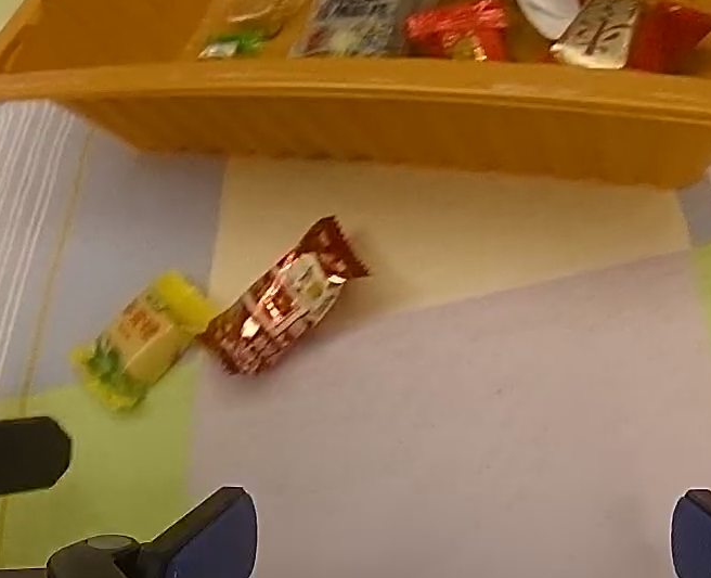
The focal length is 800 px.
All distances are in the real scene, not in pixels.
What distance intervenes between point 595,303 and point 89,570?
0.514 feet

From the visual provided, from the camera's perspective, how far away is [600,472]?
0.183 m

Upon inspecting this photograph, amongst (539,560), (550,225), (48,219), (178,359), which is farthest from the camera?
(48,219)

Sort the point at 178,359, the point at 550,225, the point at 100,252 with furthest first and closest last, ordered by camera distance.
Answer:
the point at 100,252, the point at 178,359, the point at 550,225

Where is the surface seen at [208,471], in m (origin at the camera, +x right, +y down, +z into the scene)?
(-0.042, 0.051, 0.222)

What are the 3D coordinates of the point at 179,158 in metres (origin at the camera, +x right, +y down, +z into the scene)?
(-0.067, -0.049, 0.300)

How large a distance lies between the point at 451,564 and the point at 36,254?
205mm

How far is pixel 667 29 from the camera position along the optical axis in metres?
0.220

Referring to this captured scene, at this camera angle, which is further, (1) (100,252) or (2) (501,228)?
(1) (100,252)

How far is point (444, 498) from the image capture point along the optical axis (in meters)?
0.194

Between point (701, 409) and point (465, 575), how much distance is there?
0.070 meters

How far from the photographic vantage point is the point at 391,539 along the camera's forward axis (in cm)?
19.3

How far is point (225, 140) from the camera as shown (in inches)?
10.90

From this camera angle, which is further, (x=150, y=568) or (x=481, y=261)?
(x=481, y=261)

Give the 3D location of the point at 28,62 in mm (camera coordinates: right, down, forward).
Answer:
(-124, -84, 279)

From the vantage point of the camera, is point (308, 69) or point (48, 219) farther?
point (48, 219)

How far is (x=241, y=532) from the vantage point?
0.405 feet

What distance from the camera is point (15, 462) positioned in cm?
18.0

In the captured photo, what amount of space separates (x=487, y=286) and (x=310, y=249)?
5.2cm

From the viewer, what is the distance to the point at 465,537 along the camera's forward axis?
18.7 centimetres

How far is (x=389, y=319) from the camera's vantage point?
0.229m

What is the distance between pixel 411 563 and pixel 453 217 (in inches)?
4.07

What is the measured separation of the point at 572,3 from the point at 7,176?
250 mm
